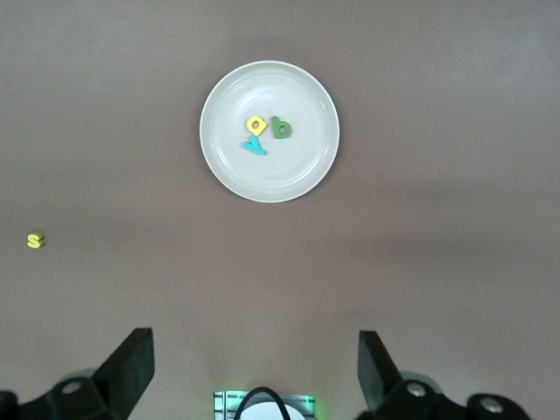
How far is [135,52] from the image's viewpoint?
0.490 metres

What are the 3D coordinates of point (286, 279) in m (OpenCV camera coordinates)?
(0.011, 0.118, 0.592)

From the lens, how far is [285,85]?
19.39 inches

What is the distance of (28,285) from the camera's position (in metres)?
0.610

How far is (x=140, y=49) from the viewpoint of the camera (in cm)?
48.8

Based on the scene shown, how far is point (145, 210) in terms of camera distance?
1.843 feet

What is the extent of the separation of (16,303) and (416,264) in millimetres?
704

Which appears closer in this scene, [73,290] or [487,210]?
[487,210]

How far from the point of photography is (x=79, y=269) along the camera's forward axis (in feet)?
1.962

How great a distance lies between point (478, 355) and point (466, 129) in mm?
410

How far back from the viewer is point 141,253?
585mm

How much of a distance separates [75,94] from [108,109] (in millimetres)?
51

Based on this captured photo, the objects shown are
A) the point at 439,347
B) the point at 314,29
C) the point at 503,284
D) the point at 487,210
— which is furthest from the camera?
the point at 439,347

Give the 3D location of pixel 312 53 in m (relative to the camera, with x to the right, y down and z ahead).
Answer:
(0.045, -0.217, 0.484)

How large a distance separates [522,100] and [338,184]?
0.287 metres

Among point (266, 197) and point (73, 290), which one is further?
point (73, 290)

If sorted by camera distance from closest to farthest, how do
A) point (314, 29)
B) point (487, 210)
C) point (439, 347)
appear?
point (314, 29)
point (487, 210)
point (439, 347)

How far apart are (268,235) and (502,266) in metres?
0.392

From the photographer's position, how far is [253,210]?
0.556 m

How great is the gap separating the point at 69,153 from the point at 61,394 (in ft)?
1.727

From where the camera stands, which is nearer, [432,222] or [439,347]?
[432,222]

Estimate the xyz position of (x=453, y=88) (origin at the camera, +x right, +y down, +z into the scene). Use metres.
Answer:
(0.247, -0.173, 0.492)

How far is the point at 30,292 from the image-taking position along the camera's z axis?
24.18 inches
